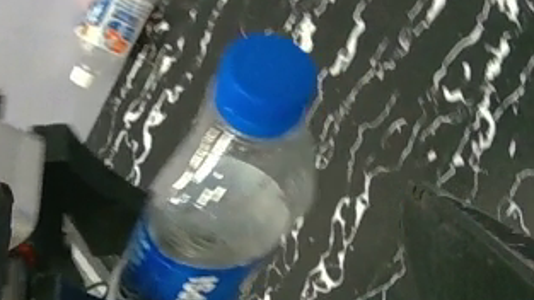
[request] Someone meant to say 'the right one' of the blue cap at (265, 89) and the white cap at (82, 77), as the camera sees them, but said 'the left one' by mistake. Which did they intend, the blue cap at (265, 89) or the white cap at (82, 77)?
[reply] The blue cap.
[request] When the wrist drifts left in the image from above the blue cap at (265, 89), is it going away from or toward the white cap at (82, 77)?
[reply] Toward.
